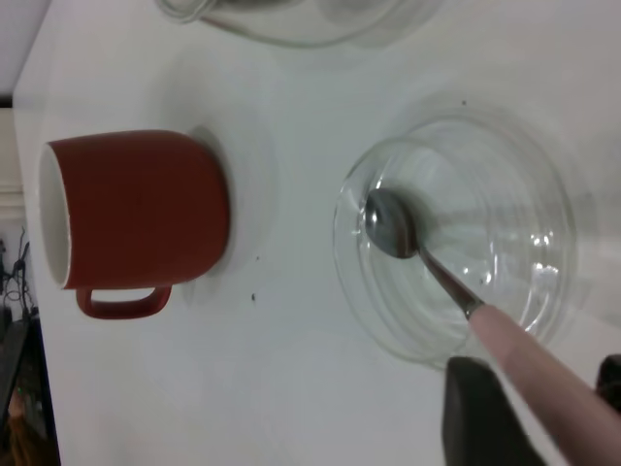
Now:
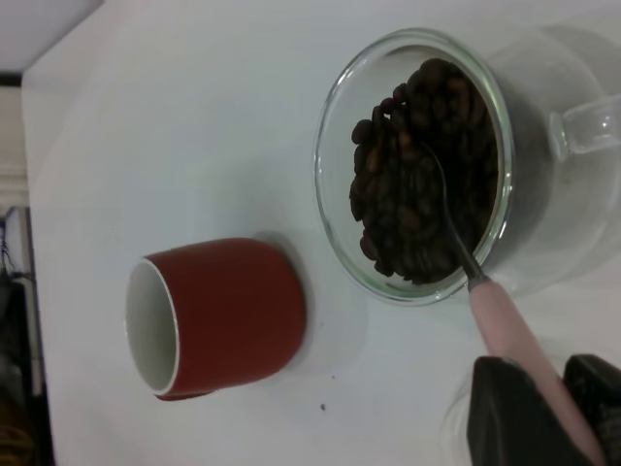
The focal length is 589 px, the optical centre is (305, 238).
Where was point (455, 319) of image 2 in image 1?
[344, 128]
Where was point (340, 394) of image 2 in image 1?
[264, 275]
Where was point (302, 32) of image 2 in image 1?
out of view
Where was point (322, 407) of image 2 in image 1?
[252, 297]
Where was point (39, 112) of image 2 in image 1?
[26, 123]
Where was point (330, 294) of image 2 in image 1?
[244, 167]
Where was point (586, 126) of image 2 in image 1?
out of view
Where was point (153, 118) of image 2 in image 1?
[100, 73]
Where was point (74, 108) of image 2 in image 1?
[48, 102]
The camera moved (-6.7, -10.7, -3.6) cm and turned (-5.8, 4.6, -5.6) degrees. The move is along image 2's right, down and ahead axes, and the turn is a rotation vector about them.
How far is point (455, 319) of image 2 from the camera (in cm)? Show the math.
In image 1: (344, 128)
Lens distortion: small
Without the rotation = (344, 128) rotated by (5.8, -4.6, 5.6) degrees = (311, 68)
Shift in y = 68 - 319 = -251 px
Pixels from centre = 68 - 238 = -170 px
Depth = (focal length · move down - pixels from centre · move ahead) / shift = (589 · (-10.7) - (-170) · (-3.6)) / (-251) = (-6302.3 - 612) / (-251) = -6914.3 / (-251) = 27.5 cm
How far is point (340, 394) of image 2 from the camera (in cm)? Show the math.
In image 1: (264, 275)
Lens distortion: small
Without the rotation = (264, 275) rotated by (5.8, -4.6, 5.6) degrees = (216, 209)
Shift in y = 209 - 394 = -185 px
Pixels from centre = 209 - 238 = -29 px
Depth = (focal length · move down - pixels from centre · move ahead) / shift = (589 · (-10.7) - (-29) · (-3.6)) / (-185) = (-6302.3 - 104.4) / (-185) = -6406.7 / (-185) = 34.6 cm
